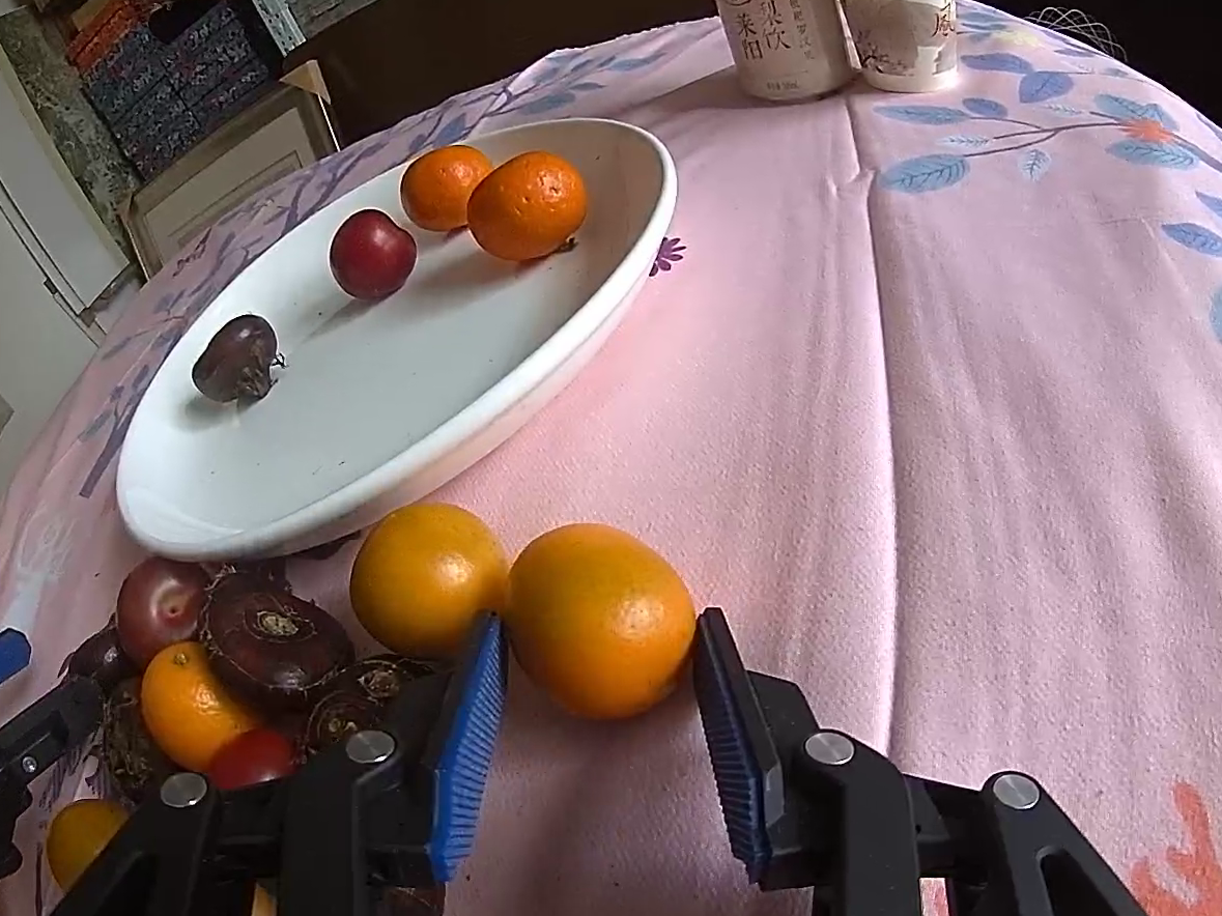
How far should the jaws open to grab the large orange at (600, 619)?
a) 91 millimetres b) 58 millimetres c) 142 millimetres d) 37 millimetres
d)
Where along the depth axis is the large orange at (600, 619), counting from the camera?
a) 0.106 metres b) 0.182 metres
a)
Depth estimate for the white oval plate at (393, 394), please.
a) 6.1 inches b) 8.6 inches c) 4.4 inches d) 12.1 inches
b)
